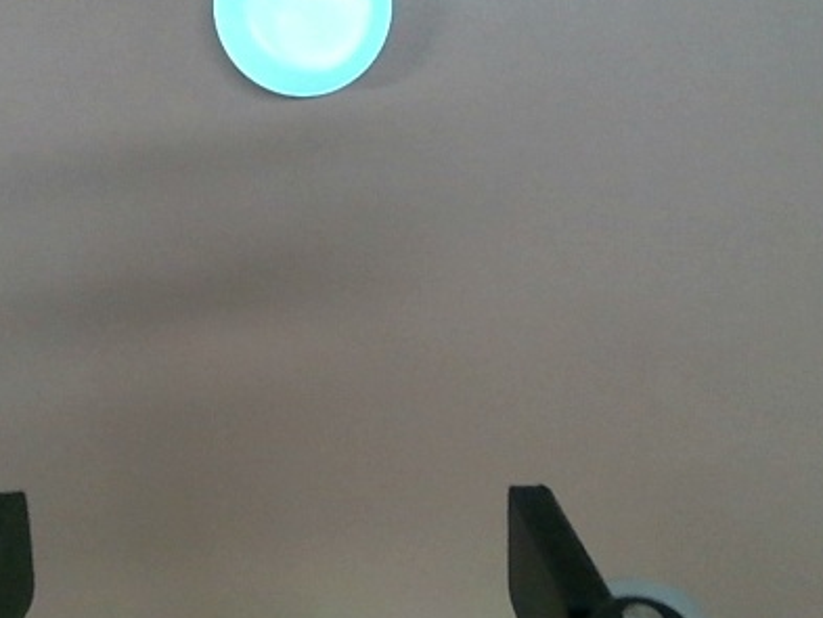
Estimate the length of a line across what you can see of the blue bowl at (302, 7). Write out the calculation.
Real size ≈ 12.3 cm
Opposite edges: (212, 5), (392, 5)
Size in pixels = 392 - 212 = 180 px
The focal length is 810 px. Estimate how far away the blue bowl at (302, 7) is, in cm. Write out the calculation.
Depth = focal length × real size / size in pixels = 810 × 12.3 / 180 = 55.4 cm
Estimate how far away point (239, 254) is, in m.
0.62
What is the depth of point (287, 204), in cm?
61.1
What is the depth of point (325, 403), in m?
0.64
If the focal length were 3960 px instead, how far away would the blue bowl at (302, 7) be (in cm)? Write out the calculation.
Depth = focal length × real size / size in pixels = 3960 × 12.3 / 180 = 270.6 cm
